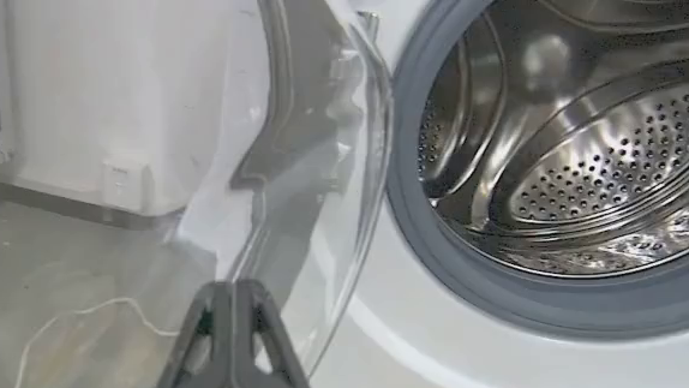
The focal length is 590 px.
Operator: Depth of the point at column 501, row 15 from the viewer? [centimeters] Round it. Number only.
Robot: 77
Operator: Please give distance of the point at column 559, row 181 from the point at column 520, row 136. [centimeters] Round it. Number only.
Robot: 8
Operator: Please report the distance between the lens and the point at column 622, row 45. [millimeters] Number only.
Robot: 761
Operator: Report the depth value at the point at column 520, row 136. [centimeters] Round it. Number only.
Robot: 83
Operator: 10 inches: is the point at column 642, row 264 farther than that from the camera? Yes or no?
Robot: Yes.
